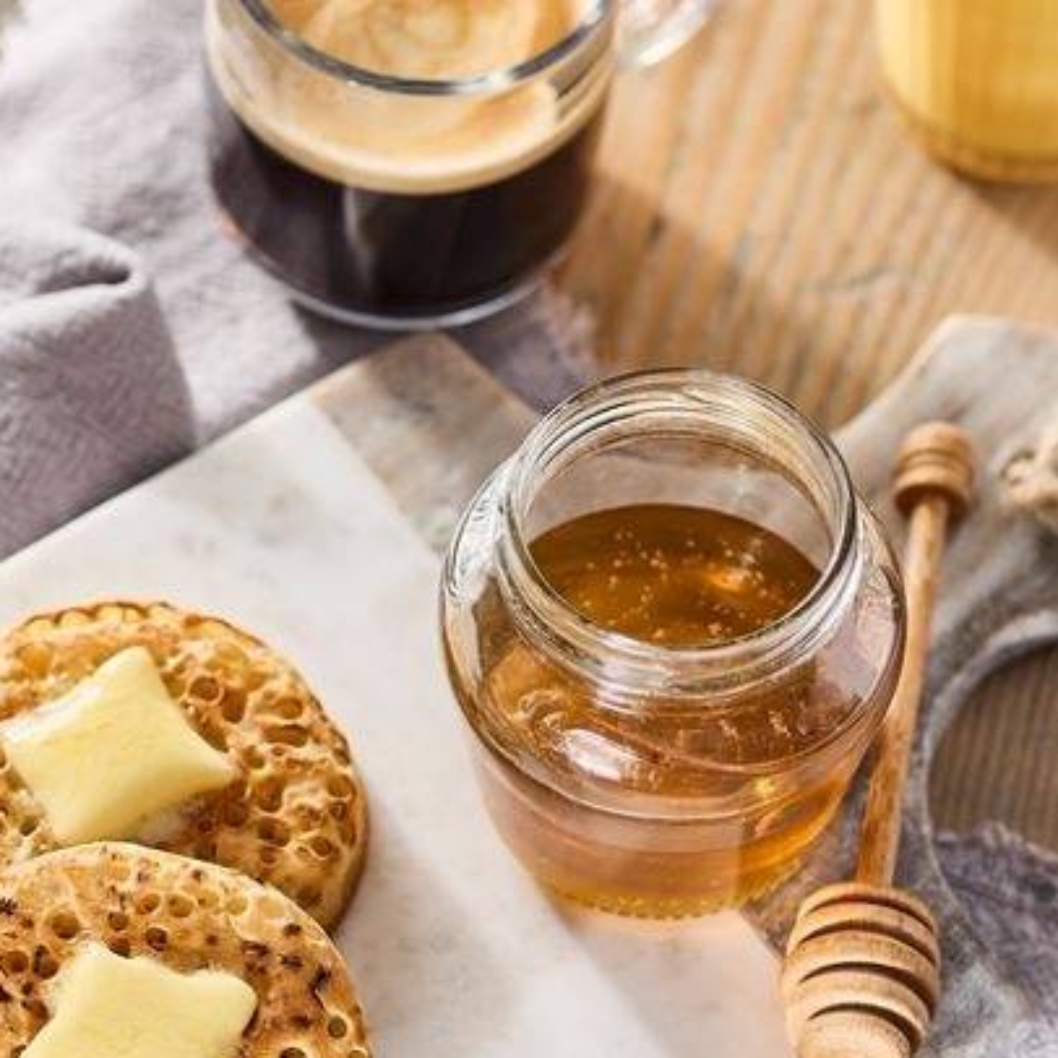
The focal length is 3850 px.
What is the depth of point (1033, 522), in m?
0.808
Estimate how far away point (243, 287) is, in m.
0.866
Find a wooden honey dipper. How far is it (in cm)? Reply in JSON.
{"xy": [871, 915], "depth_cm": 73.9}
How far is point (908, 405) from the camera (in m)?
0.818
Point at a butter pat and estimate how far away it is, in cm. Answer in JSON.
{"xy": [139, 1048], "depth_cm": 70.8}
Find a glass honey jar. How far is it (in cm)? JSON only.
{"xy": [671, 642], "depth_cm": 73.9}
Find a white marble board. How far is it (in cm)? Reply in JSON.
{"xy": [452, 973], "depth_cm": 75.8}
